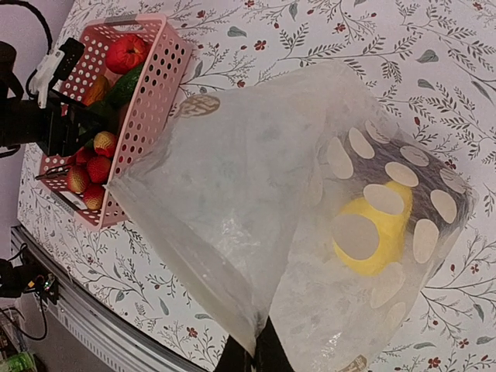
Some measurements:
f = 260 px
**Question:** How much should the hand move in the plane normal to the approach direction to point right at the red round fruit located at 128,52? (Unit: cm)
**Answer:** It's 18.0 cm to the left and 12.4 cm up in the gripper's frame.

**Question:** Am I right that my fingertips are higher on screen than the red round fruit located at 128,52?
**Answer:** No.

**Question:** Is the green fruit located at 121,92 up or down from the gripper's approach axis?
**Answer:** In the end effector's frame, pointing straight at the green fruit located at 121,92 requires the gripper to move up.

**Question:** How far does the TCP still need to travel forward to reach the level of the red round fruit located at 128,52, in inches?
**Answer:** 12.7 in.

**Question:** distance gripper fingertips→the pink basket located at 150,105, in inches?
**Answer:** Approximately 11.8 in.

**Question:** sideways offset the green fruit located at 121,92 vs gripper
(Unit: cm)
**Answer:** About 19.2 cm to the left.

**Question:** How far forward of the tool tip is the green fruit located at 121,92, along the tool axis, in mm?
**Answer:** Around 314 mm forward.

